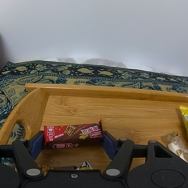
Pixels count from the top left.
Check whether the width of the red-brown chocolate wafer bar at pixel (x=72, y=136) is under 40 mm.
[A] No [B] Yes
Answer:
B
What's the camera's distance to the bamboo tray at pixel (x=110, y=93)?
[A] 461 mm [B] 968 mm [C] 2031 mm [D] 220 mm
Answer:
D
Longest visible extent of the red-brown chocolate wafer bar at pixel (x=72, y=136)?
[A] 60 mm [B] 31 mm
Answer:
A
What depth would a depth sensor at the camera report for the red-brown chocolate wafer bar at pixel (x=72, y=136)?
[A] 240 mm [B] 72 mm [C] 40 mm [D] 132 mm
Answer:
D
